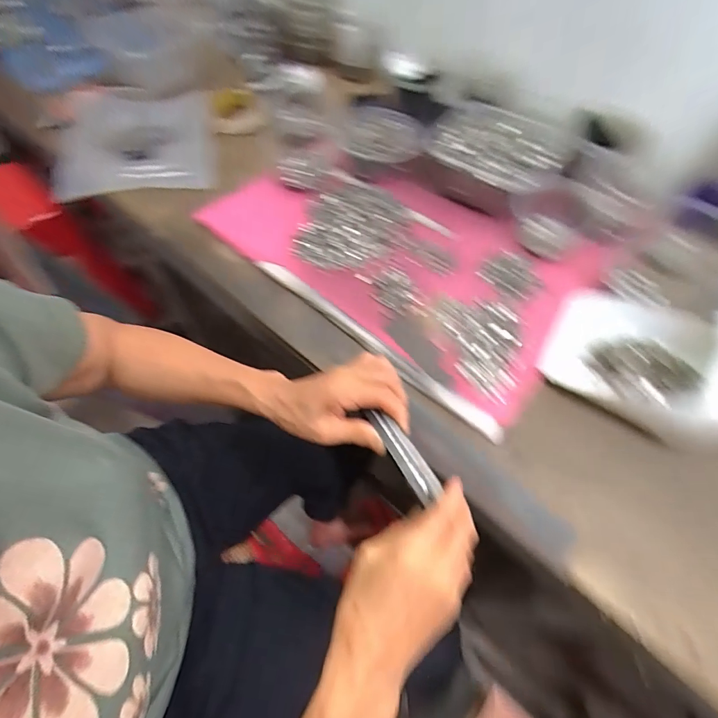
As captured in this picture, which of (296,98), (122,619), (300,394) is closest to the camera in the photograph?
(122,619)

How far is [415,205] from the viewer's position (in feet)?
2.10

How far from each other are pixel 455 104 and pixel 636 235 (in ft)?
1.17

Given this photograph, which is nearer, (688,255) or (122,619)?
(122,619)

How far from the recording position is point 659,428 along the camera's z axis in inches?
16.98

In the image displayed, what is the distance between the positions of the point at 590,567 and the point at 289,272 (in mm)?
486

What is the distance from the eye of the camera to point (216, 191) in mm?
652

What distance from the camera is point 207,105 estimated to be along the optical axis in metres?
0.74

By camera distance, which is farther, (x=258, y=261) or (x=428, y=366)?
(x=258, y=261)

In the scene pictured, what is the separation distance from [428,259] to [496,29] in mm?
308

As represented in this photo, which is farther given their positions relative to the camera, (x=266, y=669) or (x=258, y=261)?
(x=258, y=261)

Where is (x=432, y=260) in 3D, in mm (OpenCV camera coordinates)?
(105, -141, 575)

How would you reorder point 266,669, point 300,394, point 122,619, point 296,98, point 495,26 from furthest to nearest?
1. point 296,98
2. point 495,26
3. point 266,669
4. point 300,394
5. point 122,619

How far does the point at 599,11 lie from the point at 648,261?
36.3 centimetres

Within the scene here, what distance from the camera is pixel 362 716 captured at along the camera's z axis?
0.24m

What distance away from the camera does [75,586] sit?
9.73 inches

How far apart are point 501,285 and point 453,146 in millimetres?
226

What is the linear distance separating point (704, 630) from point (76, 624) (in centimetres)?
50.3

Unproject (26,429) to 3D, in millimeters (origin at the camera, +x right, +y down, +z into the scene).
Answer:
(-202, 43, 244)

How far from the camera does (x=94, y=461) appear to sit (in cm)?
28.7

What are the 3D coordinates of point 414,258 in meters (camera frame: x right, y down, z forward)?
(0.080, -0.143, 0.573)

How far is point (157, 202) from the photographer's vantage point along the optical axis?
0.63 metres

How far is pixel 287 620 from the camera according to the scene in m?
0.47
